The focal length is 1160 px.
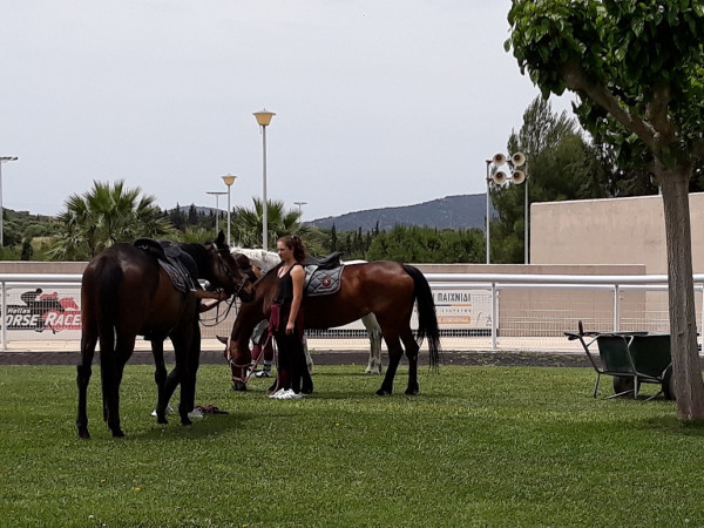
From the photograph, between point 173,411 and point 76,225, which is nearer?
point 173,411

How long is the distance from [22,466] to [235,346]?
5.89m

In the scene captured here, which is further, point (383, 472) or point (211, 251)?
point (211, 251)

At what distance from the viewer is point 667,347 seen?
13445 mm

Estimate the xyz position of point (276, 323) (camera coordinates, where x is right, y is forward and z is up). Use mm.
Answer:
(-852, 13086, -667)

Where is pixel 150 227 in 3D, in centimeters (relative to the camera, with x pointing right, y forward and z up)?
(-654, 3781, 120)

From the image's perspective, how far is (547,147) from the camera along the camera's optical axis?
67250 mm

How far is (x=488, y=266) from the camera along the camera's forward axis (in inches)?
1104

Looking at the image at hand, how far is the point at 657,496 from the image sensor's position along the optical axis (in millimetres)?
7605

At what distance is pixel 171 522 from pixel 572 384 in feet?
32.0

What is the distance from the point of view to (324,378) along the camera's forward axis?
645 inches

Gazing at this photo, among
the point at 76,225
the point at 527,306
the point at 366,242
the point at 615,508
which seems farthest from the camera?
the point at 366,242

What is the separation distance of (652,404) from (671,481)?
511 cm

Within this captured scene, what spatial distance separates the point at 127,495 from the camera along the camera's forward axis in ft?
24.7

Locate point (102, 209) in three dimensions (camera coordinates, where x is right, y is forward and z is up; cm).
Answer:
(-803, 3747, 176)

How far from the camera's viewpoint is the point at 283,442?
9.73 metres

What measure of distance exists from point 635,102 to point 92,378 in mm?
8627

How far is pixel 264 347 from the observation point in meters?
14.4

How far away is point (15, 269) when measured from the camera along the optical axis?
1019 inches

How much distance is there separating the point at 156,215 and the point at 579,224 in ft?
46.0

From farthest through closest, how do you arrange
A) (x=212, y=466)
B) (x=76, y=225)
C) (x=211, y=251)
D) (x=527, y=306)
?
(x=76, y=225)
(x=527, y=306)
(x=211, y=251)
(x=212, y=466)

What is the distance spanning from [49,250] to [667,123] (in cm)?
3005
